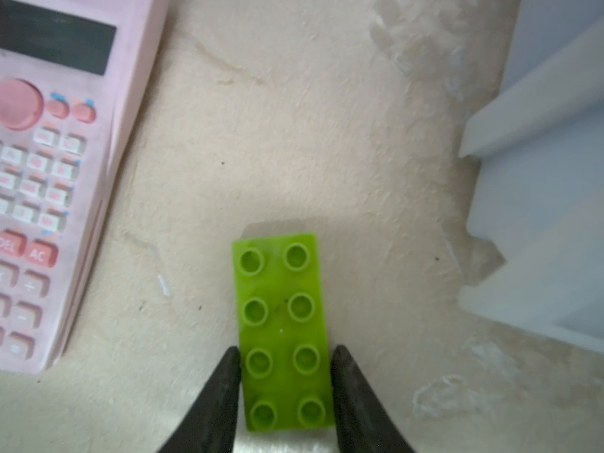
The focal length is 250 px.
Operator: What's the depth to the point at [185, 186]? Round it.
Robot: It's 10 cm away.
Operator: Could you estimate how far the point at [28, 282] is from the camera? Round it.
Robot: Its depth is about 9 cm.
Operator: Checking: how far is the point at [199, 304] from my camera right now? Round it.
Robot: Around 10 cm.
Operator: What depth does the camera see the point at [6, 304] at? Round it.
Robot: Approximately 9 cm.
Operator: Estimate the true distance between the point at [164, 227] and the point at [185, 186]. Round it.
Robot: roughly 2 cm
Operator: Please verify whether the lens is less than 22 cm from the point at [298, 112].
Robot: yes
